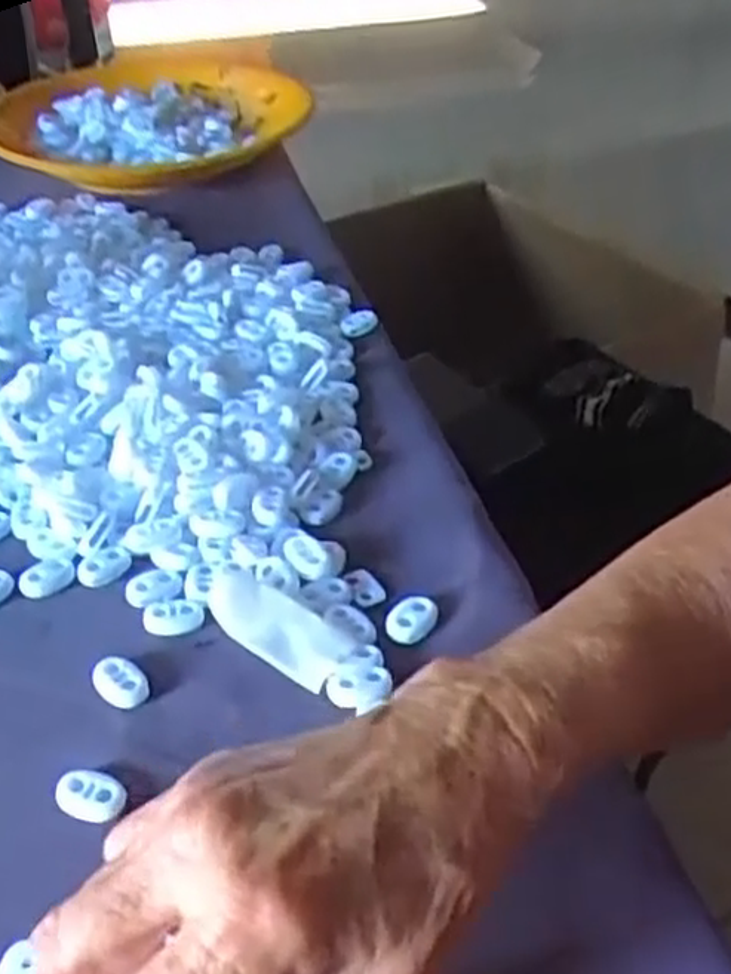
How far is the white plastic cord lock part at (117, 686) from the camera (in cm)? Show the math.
Endpoints: (91, 683), (149, 683)
Real span ≈ 2.0 cm
Span in the image = 149 − 91 = 58 px
Focal length ≈ 1030 px
Depth = focal length × real span / span in the image = 1030 × 2.0 / 58 = 35.5 cm
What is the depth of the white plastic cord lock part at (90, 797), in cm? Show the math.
Endpoints: (54, 797), (127, 797)
Real span ≈ 2.3 cm
Span in the image = 127 − 54 = 73 px
Depth = focal length × real span / span in the image = 1030 × 2.3 / 73 = 32.5 cm
